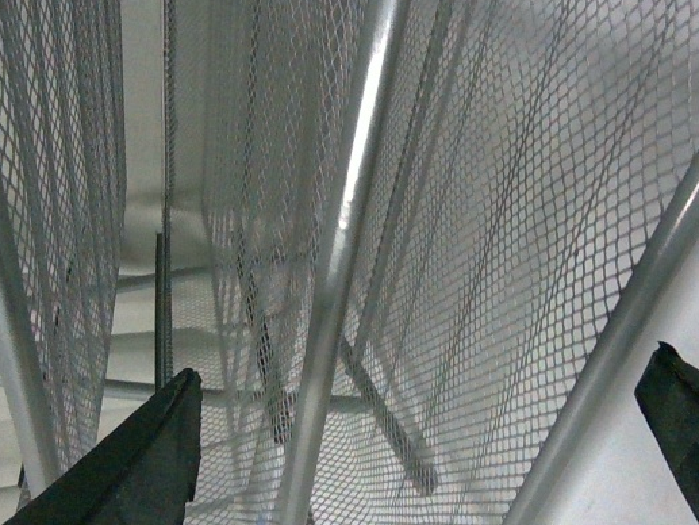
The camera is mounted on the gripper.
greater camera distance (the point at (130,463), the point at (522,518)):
point at (522,518)
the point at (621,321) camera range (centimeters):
10.6
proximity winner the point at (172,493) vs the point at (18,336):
point at (172,493)
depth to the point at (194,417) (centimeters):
9.6
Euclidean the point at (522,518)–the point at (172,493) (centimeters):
8.6
